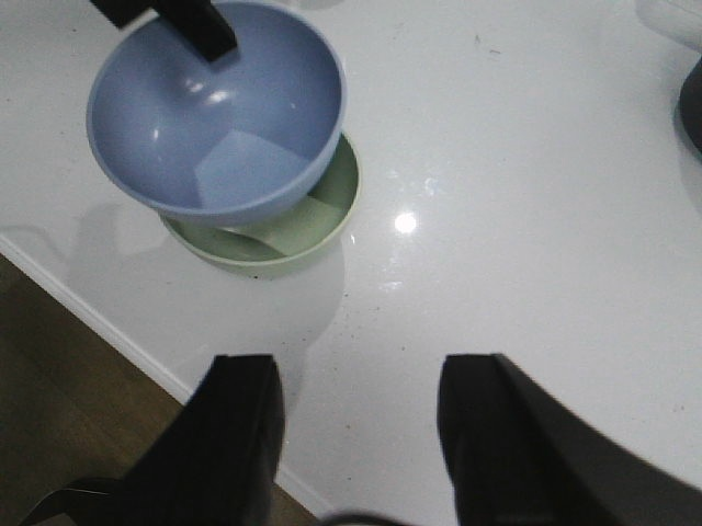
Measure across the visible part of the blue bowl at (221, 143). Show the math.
True size ≈ 13.4 cm
Edges: (91, 146), (345, 87)
Apparent size = √((345 - 91)² + (146 - 87)²) = 261 px
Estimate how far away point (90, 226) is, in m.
0.40
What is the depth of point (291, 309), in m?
0.37
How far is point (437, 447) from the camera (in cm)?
32.8
